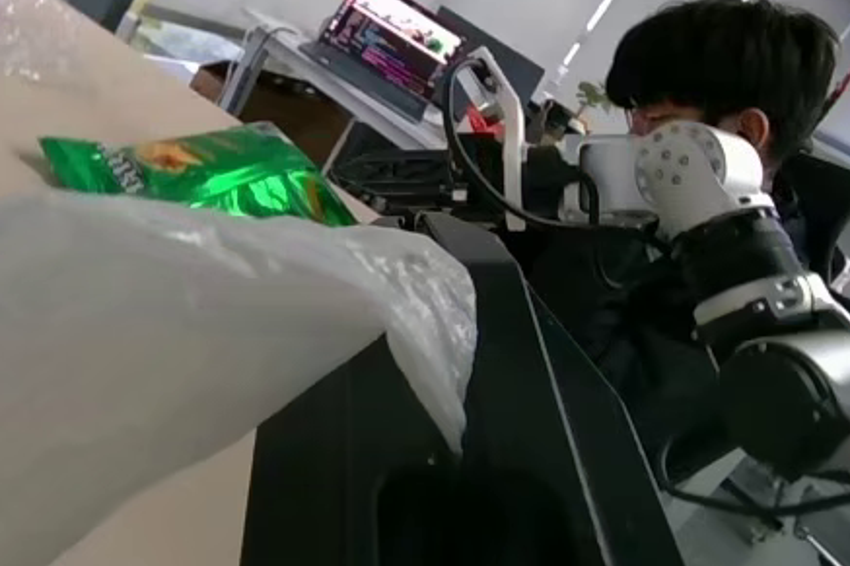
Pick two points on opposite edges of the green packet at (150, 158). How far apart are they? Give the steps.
Actual size ≈ 16.2 cm
Edges: (43, 148), (319, 176)
Apparent size = √((319 − 43)² + (176 − 148)²) = 277 px
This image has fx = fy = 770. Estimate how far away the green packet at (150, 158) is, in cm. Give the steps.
Depth = focal length × actual size ÷ apparent size = 770 × 16.2 ÷ 277 = 45.0 cm
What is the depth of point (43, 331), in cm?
8.7
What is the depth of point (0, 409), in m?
0.086
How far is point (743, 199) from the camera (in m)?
0.404
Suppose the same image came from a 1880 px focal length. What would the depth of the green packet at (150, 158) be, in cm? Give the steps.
Depth = focal length × actual size ÷ apparent size = 1880 × 16.2 ÷ 277 = 109.9 cm
